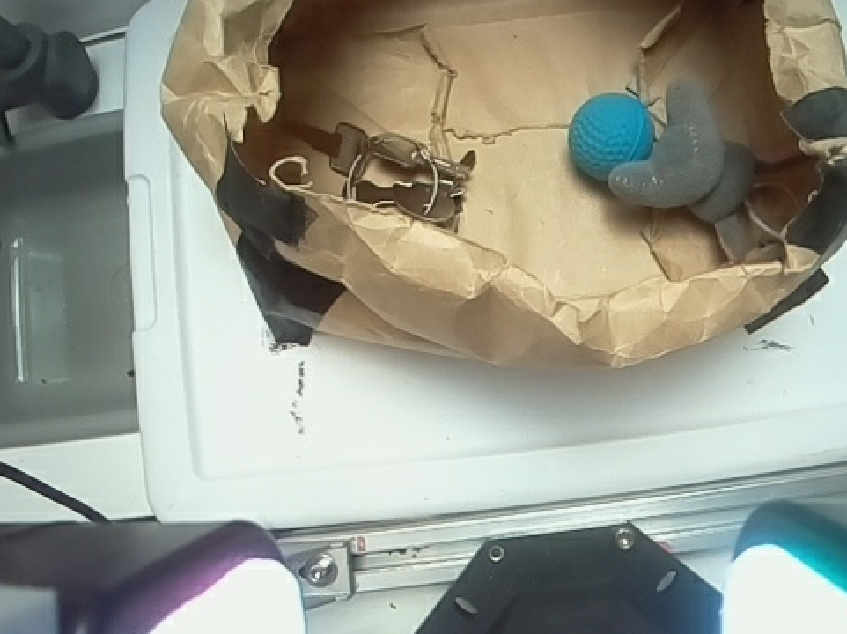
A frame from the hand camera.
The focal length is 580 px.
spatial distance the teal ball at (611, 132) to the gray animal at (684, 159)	36 mm
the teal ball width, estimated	42 mm
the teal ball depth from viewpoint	269 mm
